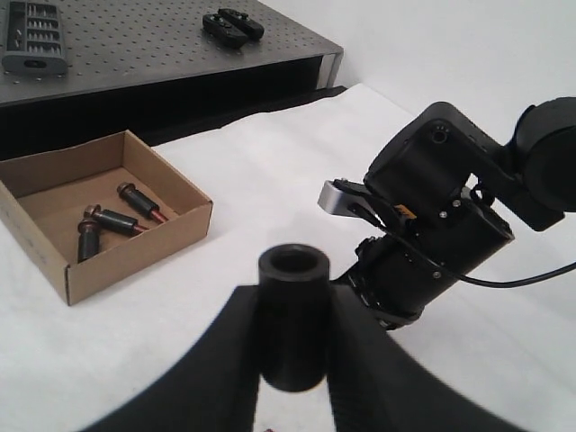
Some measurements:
Seen from the camera, the spot at pixel (68, 216) lies at a depth of eighteen inches.
The black sleeve at (293, 324) and the spot at pixel (68, 216) sit about sixteen inches from each other.
Between the spot at pixel (562, 112) and the black sleeve at (293, 324), the more distant from the lens is the spot at pixel (562, 112).
Between the spot at pixel (359, 199) and the spot at pixel (159, 186), the lens is nearest to the spot at pixel (359, 199).
